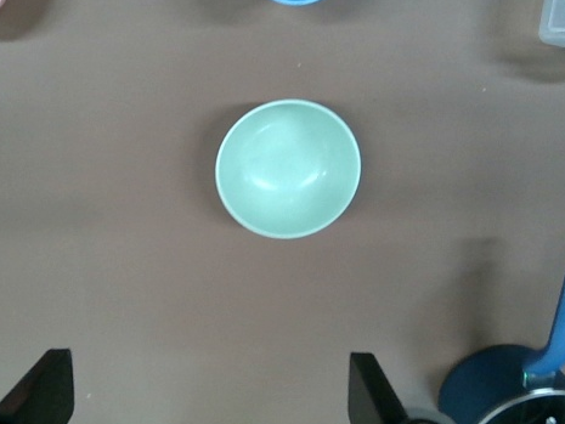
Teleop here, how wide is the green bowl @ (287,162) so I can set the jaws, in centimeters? It measures about 13.7 cm.
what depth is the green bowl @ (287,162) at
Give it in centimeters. It's about 48.8 cm away.
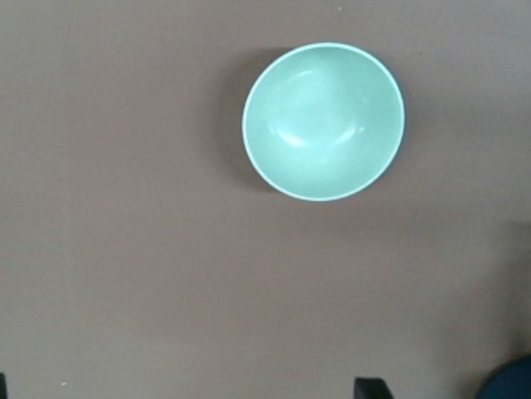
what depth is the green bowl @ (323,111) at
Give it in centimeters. It's about 53.8 cm away.
